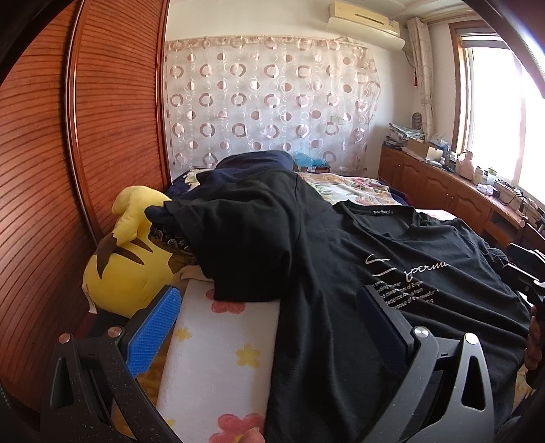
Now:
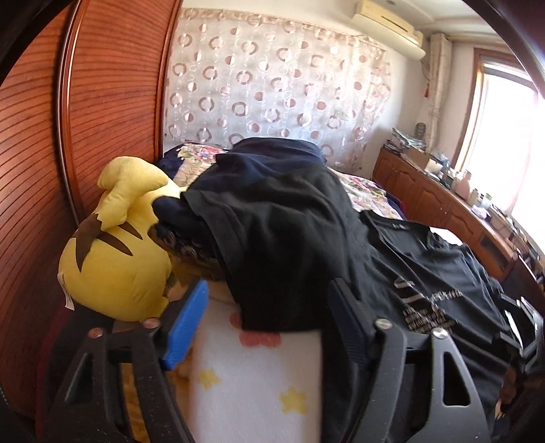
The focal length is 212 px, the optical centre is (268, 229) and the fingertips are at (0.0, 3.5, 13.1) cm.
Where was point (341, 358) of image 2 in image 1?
[294, 323]
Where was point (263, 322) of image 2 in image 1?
[229, 293]
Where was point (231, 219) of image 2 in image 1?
[191, 212]
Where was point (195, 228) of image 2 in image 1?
[171, 223]
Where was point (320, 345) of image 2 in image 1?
[278, 312]
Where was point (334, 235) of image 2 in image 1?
[273, 216]
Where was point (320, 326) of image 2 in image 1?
[279, 297]
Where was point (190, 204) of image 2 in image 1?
[168, 208]
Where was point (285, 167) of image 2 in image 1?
[246, 173]
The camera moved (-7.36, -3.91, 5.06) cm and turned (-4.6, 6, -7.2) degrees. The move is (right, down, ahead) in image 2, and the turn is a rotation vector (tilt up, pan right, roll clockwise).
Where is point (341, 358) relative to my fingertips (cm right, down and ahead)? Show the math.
In image 1: (294, 323)
Lens distortion: too large to triangulate
Depth ≈ 15.3 cm
Right of the camera ≈ 6.5 cm
Down from the camera ≈ 11.3 cm
From the fingertips = (right, down, depth) − fingertips = (6.5, 11.3, 15.3) − (0.0, 3.5, 13.1) = (6.5, 7.8, 2.2) cm
If I closed now, would that point be between the fingertips? no
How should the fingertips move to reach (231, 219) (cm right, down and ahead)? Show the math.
In image 1: (191, 212)
Lens distortion: too large to triangulate
Depth ≈ 15.8 cm
Right of the camera = (x − centre x) × depth / focal length = (231 − 268) × 15.8 / 212 = -2.8 cm
Down from the camera = (y − centre y) × depth / focal length = (219 − 229) × 15.8 / 212 = -0.7 cm
From the fingertips = (right, down, depth) − fingertips = (-2.8, -0.7, 15.8) − (0.0, 3.5, 13.1) = (-2.8, -4.2, 2.7) cm
If I closed now, would that point be between the fingertips? no
